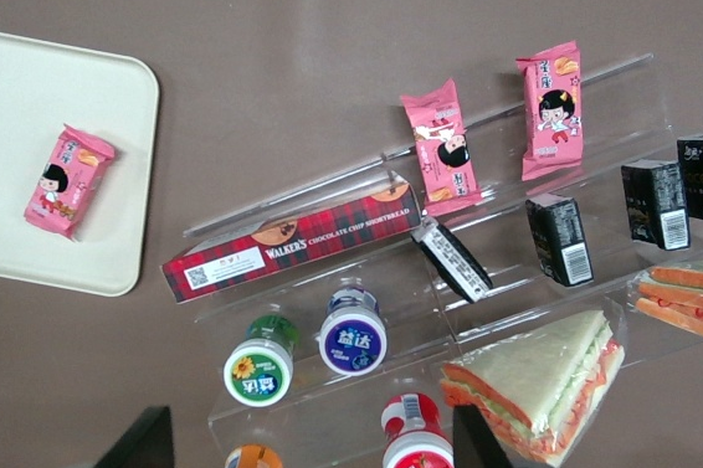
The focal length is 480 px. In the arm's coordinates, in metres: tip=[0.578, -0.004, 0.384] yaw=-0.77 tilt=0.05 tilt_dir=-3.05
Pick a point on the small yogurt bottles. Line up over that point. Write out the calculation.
Small yogurt bottles: at (416, 467)
Where the gripper would land: (348, 252)
Gap right in the picture ≈ 0.050 m
Gap up in the picture ≈ -0.132 m
Picture right, in the arm's axes = (cos(yaw), sin(yaw)) = (cos(-0.77), sin(-0.77)) = (0.718, -0.696)
Picture up, in the arm's axes = (-sin(yaw), cos(yaw)) = (0.696, 0.718)
Move = gap right × picture right + gap up × picture up = 0.050 × (0.718, -0.696) + (-0.132) × (0.696, 0.718) = (-0.056, -0.130) m
Target = tip + move = (0.578, -0.004) + (-0.056, -0.130) = (0.522, -0.134) m
Distance to move = √((-0.056)² + (-0.130)²) = 0.142 m
Lined up to begin with (within 0.02 m)? 0.142 ≥ 0.02, so no
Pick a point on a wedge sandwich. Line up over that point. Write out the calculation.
Wedge sandwich: at (542, 382)
Where the gripper would land: (348, 252)
Gap right in the picture ≈ 0.135 m
Gap up in the picture ≈ -0.071 m
Picture right, in the arm's axes = (cos(yaw), sin(yaw)) = (cos(-0.77), sin(-0.77)) = (0.718, -0.696)
Picture up, in the arm's axes = (-sin(yaw), cos(yaw)) = (0.696, 0.718)
Move = gap right × picture right + gap up × picture up = 0.135 × (0.718, -0.696) + (-0.071) × (0.696, 0.718) = (0.048, -0.145) m
Target = tip + move = (0.578, -0.004) + (0.048, -0.145) = (0.626, -0.149) m
Distance to move = √(0.048² + (-0.145)²) = 0.153 m
Lined up to begin with (within 0.02 m)? 0.153 ≥ 0.02, so no
